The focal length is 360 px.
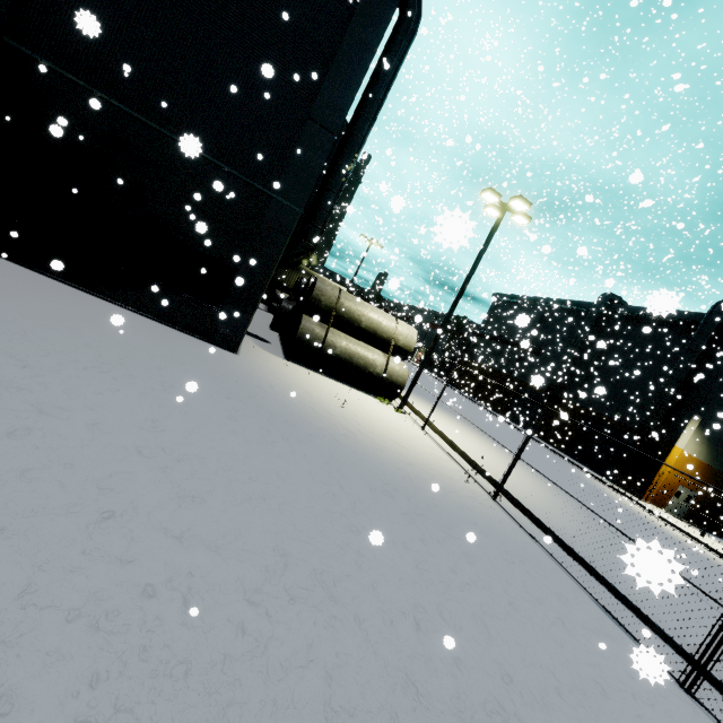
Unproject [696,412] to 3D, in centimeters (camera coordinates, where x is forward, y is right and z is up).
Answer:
(2736, 2535, -389)

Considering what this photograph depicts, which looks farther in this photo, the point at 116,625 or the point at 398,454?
the point at 398,454

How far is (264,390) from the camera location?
981 centimetres

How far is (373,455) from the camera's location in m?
8.97

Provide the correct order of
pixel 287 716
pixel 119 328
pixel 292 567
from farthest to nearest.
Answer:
pixel 119 328, pixel 292 567, pixel 287 716

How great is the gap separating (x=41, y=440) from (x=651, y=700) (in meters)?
8.53

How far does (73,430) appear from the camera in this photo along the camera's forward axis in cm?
454

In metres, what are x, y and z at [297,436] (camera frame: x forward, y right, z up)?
(7.83, -1.38, -1.63)

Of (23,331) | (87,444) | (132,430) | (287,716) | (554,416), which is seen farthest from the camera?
(554,416)

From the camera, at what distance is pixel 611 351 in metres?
35.8

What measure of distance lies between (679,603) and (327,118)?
16.3 metres

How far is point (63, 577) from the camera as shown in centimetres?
284

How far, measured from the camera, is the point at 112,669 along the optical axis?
7.98ft

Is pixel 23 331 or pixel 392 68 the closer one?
pixel 23 331

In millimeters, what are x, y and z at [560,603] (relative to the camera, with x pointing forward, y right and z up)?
(6355, 3505, -4260)

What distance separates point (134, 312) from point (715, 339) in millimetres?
39059

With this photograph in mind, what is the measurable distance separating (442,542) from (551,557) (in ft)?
12.1

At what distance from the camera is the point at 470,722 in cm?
334

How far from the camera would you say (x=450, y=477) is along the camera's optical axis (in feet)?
34.1

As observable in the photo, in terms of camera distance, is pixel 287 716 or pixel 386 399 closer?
pixel 287 716

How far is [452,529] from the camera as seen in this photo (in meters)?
7.12

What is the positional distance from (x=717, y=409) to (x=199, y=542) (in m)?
39.0

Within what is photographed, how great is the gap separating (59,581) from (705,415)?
39.1 meters
